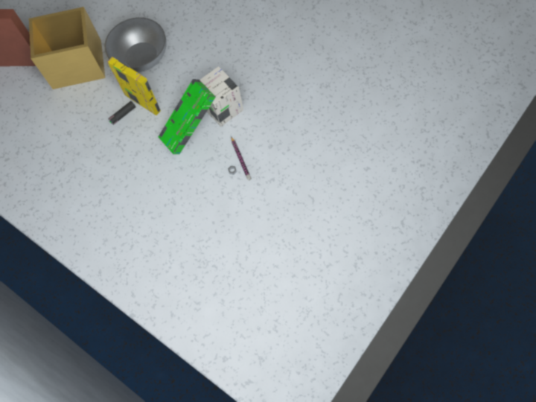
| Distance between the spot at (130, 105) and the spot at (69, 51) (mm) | 129 millimetres |
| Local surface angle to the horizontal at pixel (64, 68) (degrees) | 90° |
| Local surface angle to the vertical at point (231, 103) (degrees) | 0° |
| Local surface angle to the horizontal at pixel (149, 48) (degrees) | 2° |
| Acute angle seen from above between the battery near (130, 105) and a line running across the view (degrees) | 43° |
